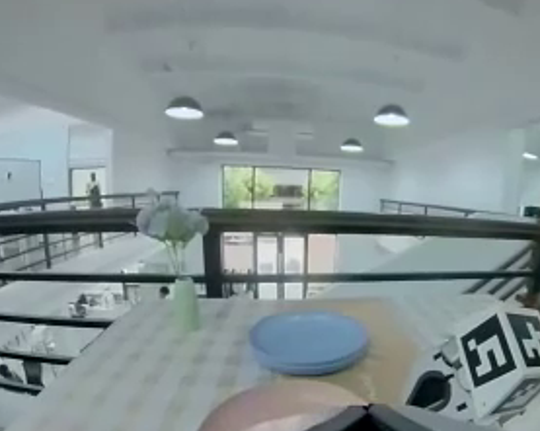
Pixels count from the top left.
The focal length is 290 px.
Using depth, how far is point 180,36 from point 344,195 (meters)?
3.92
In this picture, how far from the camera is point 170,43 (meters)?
4.07
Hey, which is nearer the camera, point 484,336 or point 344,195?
point 484,336
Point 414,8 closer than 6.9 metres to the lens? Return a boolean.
True
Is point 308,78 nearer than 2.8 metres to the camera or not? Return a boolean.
False
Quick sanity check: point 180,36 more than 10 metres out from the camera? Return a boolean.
False
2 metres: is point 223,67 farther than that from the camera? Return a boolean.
True
